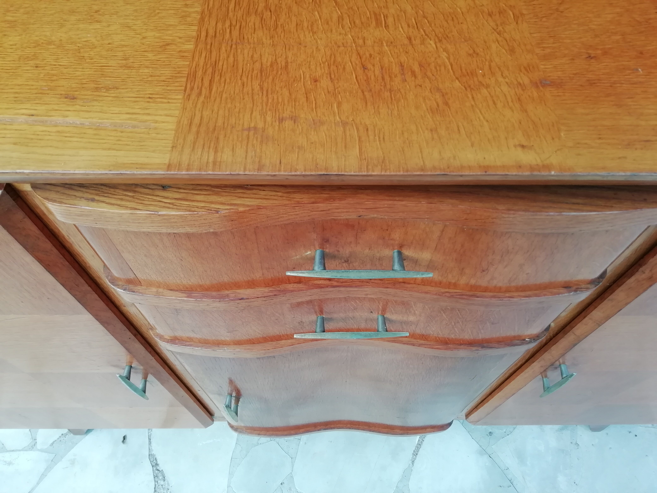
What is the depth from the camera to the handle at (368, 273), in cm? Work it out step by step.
Opposite edges: (286, 272), (433, 274)
Physical span across the line of sight ≈ 12.6 cm
Span in pixels = √((433 - 286)² + (274 - 272)²) = 147 px
Focal length ≈ 490 px
Depth = focal length × physical span / span in pixels = 490 × 12.6 / 147 = 42.0 cm
